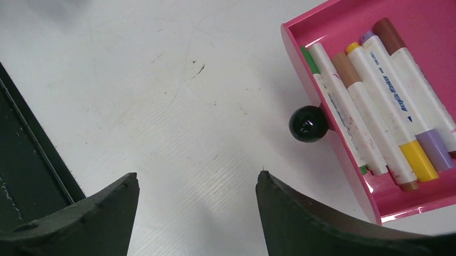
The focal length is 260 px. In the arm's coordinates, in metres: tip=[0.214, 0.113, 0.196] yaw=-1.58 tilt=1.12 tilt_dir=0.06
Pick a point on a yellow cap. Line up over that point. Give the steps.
Yellow cap: at (413, 152)
Where the gripper would land: (219, 195)
Offset right in the image ≈ 0.154 m
Offset up in the image ≈ 0.024 m
Image right, in the arm's axes = (cos(yaw), sin(yaw)) = (cos(-1.58), sin(-1.58)) = (-0.009, -1.000)
Image up, in the arm's axes = (-sin(yaw), cos(yaw)) = (1.000, -0.009)
Move = offset right · image right + offset up · image up = 0.154 · (-0.009, -1.000) + 0.024 · (1.000, -0.009) = (0.023, -0.154) m
New position = tip + move = (0.214, 0.113) + (0.023, -0.154) = (0.237, -0.041) m
Distance to move = √(0.023² + (-0.154)²) = 0.156 m
Lined up before the move (within 0.02 m)? 0.156 ≥ 0.02, so no
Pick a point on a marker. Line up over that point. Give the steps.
Marker: at (399, 167)
Where the gripper would land: (219, 195)
Offset right in the image ≈ 0.144 m
Offset up in the image ≈ 0.013 m
Image right, in the arm's axes = (cos(yaw), sin(yaw)) = (cos(-1.58), sin(-1.58)) = (-0.009, -1.000)
Image up, in the arm's axes = (-sin(yaw), cos(yaw)) = (1.000, -0.009)
Move = offset right · image right + offset up · image up = 0.144 · (-0.009, -1.000) + 0.013 · (1.000, -0.009) = (0.012, -0.144) m
New position = tip + move = (0.214, 0.113) + (0.012, -0.144) = (0.226, -0.031) m
Distance to move = √(0.012² + (-0.144)²) = 0.144 m
Lined up before the move (within 0.02 m)? 0.144 ≥ 0.02, so no
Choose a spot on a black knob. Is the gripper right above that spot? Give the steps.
Black knob: at (309, 121)
Where the gripper would land: (219, 195)
Offset right in the image ≈ 0.081 m
Offset up in the image ≈ 0.051 m
Image right, in the arm's axes = (cos(yaw), sin(yaw)) = (cos(-1.58), sin(-1.58)) = (-0.009, -1.000)
Image up, in the arm's axes = (-sin(yaw), cos(yaw)) = (1.000, -0.009)
Move = offset right · image right + offset up · image up = 0.081 · (-0.009, -1.000) + 0.051 · (1.000, -0.009) = (0.050, -0.081) m
New position = tip + move = (0.214, 0.113) + (0.050, -0.081) = (0.264, 0.032) m
Distance to move = √(0.050² + (-0.081)²) = 0.095 m
Lined up (within 0.02 m)? 0.095 ≥ 0.02, so no
